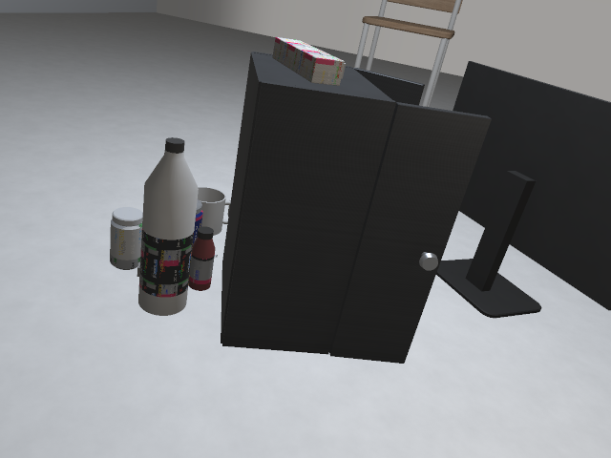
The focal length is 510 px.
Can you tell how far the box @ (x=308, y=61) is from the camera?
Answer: The box @ (x=308, y=61) sits about 28.9 inches away.
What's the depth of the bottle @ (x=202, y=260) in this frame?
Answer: 37.4 inches.
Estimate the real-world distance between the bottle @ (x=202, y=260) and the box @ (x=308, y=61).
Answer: 16.5 inches
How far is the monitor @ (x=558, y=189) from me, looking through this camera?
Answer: Maybe 40.7 inches.
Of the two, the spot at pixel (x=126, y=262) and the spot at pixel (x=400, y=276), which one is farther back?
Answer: I think the spot at pixel (x=126, y=262).
